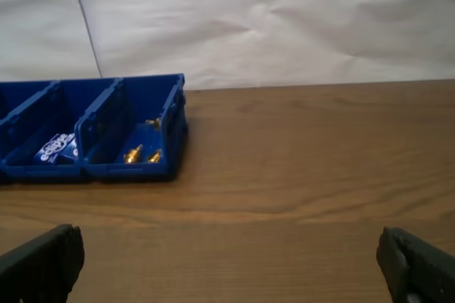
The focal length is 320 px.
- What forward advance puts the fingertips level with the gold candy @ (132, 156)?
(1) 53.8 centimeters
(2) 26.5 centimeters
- 2
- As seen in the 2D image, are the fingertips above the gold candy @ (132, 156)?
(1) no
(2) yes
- 1
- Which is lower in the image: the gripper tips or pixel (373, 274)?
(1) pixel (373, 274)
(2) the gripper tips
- 1
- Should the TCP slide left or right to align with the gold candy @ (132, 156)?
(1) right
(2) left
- 2
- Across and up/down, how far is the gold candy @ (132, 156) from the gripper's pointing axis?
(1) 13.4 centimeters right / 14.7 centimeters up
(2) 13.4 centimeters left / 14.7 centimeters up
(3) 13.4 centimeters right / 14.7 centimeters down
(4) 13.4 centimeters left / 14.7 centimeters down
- 4
